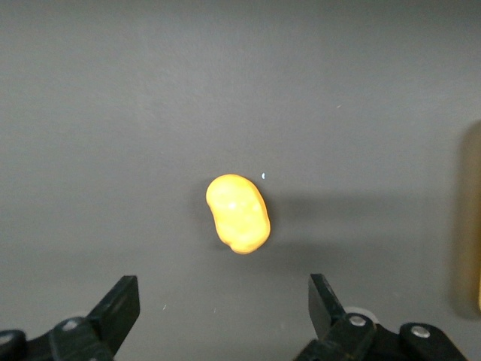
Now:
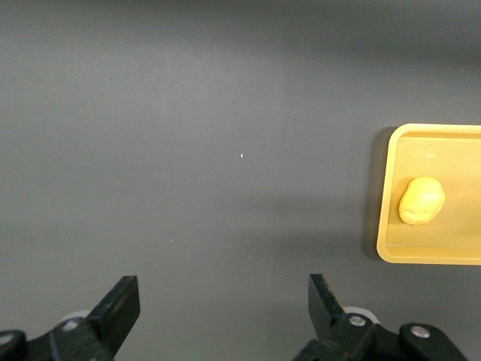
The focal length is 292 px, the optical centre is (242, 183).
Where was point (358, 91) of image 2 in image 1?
[436, 67]
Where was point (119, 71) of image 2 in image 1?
[68, 60]
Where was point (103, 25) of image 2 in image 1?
out of view
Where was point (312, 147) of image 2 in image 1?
[369, 158]
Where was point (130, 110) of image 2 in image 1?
[88, 118]
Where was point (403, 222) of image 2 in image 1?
out of view
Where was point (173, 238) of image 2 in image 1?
[164, 305]
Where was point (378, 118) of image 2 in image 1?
[470, 107]
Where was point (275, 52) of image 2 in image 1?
[306, 14]
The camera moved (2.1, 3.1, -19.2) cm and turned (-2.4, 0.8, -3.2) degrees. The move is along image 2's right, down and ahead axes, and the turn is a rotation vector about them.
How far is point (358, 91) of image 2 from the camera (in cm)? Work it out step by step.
Match in image 1: (436, 67)
Lens distortion: small
Without the rotation = (436, 67) rotated by (2.4, -0.8, 3.2) degrees = (440, 65)
Parallax in x = 440 - 358 = 82 px
Pixels from centre = 440 - 242 = 198 px
Depth = (focal length × move right - pixels from centre × move ahead) / parallax = (292 × 2.1 - 198 × (-19.2)) / 82 = (613.2 - (-3801.6)) / 82 = 4414.8 / 82 = 53.8 cm
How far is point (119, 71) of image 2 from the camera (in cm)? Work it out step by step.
Match in image 1: (68, 60)
Lens distortion: small
Without the rotation = (68, 60) rotated by (2.4, -0.8, 3.2) degrees = (67, 34)
Parallax in x = 67 - 119 = -52 px
Pixels from centre = 67 - 242 = -175 px
Depth = (focal length × move right - pixels from centre × move ahead) / parallax = (292 × 2.1 - (-175) × (-19.2)) / (-52) = (613.2 - 3360) / (-52) = -2746.8 / (-52) = 52.8 cm
